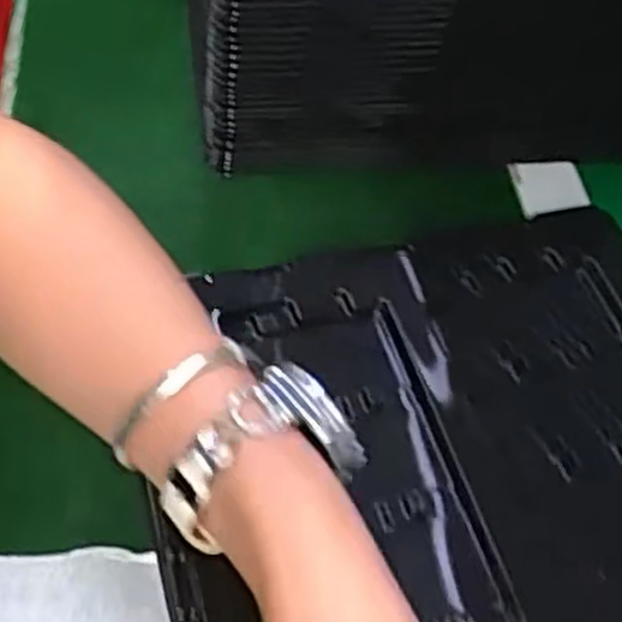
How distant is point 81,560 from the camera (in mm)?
367

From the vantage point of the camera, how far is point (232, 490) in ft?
0.886

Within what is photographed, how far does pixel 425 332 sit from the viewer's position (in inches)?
16.98

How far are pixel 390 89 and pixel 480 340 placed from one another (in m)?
0.140

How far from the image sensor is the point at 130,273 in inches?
12.48

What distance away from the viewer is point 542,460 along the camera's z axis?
411mm

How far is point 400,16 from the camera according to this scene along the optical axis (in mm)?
422

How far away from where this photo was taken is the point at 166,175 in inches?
20.95

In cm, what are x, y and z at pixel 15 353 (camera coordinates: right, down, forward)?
(-11.3, 1.6, 33.2)

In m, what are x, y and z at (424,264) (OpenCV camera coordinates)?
(0.059, -0.024, 0.455)

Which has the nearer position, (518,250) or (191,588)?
(191,588)

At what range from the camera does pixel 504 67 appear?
1.525 ft

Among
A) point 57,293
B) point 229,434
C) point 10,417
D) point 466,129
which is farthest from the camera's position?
point 466,129

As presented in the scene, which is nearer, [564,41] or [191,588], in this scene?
[191,588]

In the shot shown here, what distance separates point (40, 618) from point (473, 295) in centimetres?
25.1

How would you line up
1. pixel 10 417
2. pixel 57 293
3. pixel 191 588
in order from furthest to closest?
pixel 10 417, pixel 191 588, pixel 57 293

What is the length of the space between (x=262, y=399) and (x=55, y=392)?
0.312 ft

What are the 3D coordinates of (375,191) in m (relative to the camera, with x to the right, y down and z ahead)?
(0.038, -0.070, 0.512)

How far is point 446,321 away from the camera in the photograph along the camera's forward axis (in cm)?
44.5

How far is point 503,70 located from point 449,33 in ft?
0.144

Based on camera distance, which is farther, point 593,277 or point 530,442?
point 593,277

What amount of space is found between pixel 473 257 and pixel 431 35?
0.384ft

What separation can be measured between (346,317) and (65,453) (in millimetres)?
147
